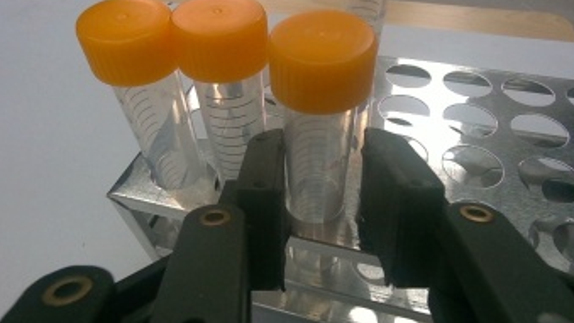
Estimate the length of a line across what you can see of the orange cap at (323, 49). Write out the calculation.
Actual span ≈ 1.9 cm
Edge pixels: (323, 10), (323, 114)
Span in the image = 114 - 10 = 104 px
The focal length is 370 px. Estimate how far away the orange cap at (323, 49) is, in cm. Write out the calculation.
Depth = focal length · actual span / span in the image = 370 · 1.9 / 104 = 6.8 cm
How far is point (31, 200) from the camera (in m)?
0.209
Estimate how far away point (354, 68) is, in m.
0.069
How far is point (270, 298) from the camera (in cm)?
15.0
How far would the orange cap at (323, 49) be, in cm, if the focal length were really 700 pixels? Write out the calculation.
Depth = focal length · actual span / span in the image = 700 · 1.9 / 104 = 12.8 cm
